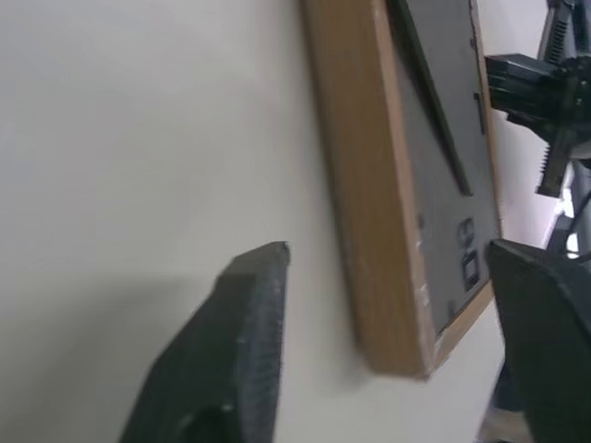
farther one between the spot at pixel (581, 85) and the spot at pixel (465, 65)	spot at pixel (581, 85)
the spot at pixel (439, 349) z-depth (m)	0.170
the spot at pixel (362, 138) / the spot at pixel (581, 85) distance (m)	0.195
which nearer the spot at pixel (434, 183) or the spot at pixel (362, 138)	spot at pixel (362, 138)
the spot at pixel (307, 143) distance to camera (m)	0.159
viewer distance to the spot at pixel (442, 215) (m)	0.192
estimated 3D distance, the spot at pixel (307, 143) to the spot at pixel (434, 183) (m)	0.059
